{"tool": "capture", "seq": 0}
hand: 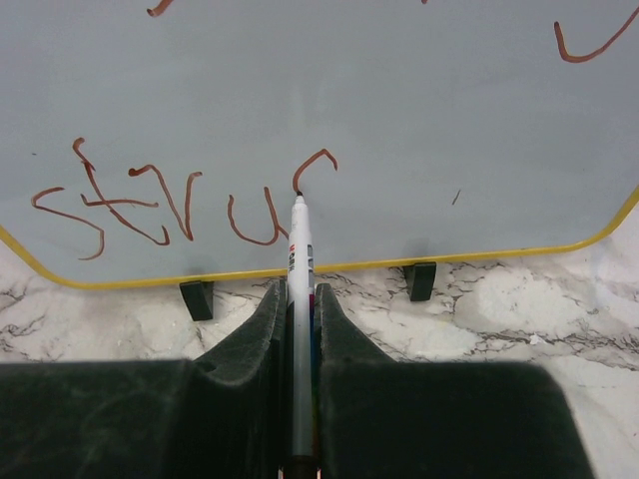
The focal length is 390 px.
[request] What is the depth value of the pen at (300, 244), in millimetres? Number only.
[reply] 160
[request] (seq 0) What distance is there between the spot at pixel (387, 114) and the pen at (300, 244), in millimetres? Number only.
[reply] 65
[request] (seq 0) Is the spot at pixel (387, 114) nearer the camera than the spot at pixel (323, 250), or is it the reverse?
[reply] spot at pixel (387, 114)
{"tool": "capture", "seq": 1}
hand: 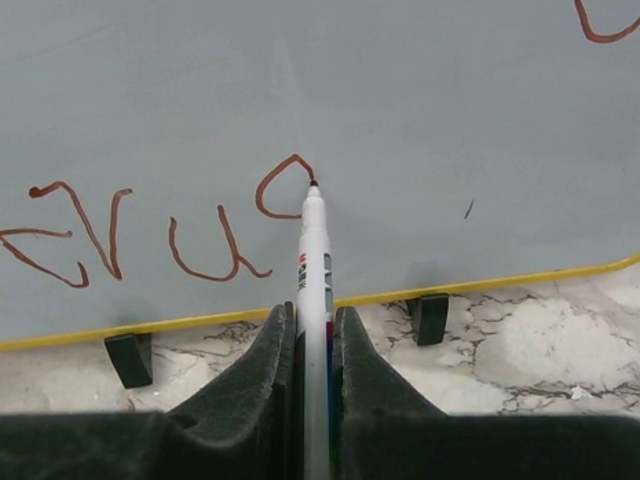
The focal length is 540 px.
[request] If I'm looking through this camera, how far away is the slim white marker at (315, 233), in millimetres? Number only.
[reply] 169
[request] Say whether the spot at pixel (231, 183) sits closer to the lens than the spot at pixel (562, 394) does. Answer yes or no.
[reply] yes
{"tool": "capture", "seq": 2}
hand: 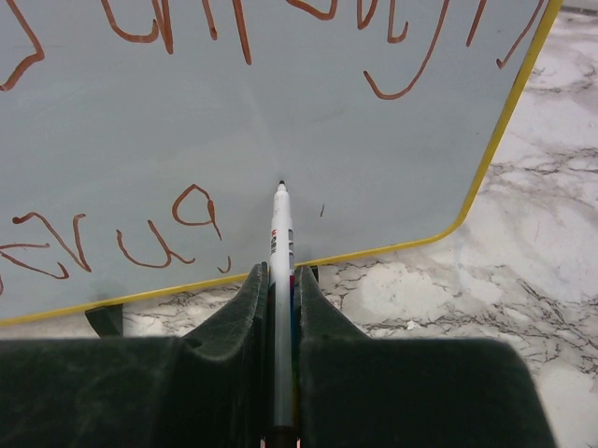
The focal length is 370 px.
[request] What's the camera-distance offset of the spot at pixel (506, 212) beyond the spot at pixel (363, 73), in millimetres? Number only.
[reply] 145
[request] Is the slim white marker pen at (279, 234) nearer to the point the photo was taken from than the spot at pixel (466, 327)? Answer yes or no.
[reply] yes
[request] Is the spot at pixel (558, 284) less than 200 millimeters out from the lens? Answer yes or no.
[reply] no
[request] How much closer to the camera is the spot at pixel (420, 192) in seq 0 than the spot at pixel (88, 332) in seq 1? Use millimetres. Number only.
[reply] 46
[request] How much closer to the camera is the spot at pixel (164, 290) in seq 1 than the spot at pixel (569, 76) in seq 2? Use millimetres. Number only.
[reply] 148
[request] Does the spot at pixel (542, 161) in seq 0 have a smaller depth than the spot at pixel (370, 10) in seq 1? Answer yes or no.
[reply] no
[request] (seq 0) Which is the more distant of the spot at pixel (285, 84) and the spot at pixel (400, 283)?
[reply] spot at pixel (400, 283)
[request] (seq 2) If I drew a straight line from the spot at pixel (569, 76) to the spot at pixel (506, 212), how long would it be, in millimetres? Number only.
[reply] 189
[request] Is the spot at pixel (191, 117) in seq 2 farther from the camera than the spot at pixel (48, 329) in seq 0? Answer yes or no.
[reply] no
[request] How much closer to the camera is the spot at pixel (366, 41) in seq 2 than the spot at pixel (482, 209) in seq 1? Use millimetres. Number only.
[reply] 64
